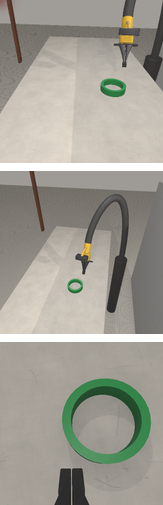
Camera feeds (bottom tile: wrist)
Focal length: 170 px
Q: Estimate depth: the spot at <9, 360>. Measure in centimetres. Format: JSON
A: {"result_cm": 22.5}
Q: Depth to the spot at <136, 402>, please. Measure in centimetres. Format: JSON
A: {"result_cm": 18.4}
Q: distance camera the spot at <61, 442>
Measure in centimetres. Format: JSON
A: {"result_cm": 19.8}
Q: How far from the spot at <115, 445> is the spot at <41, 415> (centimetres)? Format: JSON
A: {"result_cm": 9.7}
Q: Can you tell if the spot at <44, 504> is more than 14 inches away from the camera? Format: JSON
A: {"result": false}
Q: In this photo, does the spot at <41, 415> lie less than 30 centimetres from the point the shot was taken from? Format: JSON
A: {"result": true}
